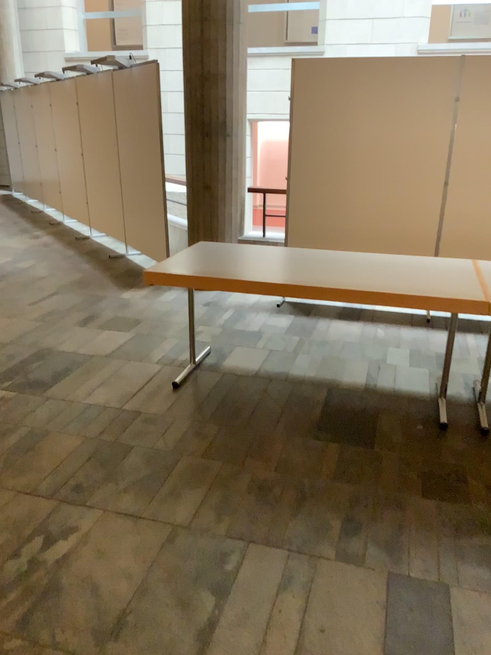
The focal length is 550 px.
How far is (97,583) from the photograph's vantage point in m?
1.87

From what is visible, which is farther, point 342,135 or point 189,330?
point 342,135

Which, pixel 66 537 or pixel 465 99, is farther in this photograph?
pixel 465 99

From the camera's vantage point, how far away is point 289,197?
4543mm

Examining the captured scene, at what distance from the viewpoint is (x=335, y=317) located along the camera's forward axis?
14.4 ft

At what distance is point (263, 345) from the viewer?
3.86 m

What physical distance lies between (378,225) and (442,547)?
9.43ft

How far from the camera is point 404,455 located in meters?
2.61

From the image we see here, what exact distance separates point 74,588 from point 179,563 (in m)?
0.36

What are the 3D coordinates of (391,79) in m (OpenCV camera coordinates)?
(1.07, -1.82, 4.04)

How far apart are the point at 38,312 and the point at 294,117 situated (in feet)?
8.39

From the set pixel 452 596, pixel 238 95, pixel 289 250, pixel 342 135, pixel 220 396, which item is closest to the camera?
pixel 452 596

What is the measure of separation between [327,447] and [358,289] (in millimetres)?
785

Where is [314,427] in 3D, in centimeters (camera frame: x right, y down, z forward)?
(35, 53, 285)

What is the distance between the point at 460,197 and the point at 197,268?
2320mm

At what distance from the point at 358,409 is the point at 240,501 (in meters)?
1.02

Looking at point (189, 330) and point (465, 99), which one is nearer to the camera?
point (189, 330)

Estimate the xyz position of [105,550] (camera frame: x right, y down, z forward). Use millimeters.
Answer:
(-522, 827, 2014)

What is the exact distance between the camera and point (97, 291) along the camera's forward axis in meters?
4.94

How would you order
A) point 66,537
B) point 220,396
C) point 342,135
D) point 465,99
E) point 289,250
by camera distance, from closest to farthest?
point 66,537, point 220,396, point 289,250, point 465,99, point 342,135

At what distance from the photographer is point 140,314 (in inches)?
174

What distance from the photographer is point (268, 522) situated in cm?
216

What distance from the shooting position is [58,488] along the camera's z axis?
234cm
